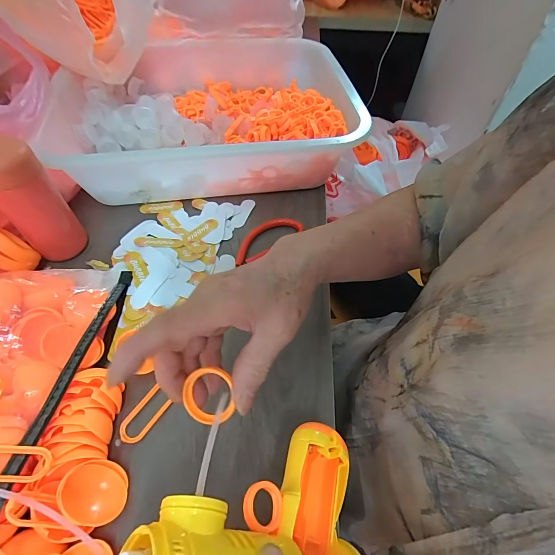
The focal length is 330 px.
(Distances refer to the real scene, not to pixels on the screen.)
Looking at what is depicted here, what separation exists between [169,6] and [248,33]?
0.371 feet

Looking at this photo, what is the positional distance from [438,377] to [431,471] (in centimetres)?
5.4

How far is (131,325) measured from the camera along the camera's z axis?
1.023 ft

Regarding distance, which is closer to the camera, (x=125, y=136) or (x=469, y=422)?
(x=469, y=422)

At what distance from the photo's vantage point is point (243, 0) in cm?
46.4

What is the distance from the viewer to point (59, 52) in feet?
1.428

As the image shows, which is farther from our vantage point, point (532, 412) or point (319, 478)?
point (319, 478)

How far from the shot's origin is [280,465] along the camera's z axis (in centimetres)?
25.1

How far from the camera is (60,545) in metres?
0.206

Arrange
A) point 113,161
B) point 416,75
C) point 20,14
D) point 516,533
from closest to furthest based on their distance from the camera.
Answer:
point 516,533 → point 113,161 → point 20,14 → point 416,75

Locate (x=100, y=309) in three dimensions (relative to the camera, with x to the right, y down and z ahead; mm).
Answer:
(-159, 28, 296)

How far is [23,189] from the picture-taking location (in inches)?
11.77

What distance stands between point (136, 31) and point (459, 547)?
661 mm

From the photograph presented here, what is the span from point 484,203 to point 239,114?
375 millimetres

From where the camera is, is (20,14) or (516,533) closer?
(516,533)

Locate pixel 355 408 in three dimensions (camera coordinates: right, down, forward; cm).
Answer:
(6.6, 11.0, 27.6)

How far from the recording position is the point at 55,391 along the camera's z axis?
242 millimetres

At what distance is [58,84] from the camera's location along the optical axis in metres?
0.431

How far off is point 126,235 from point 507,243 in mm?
360

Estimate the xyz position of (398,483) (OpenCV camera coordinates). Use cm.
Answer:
(8.0, 13.6, 21.7)

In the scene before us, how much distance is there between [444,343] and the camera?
0.632 ft

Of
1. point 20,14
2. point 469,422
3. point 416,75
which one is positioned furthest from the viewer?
point 416,75

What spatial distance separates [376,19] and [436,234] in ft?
2.891
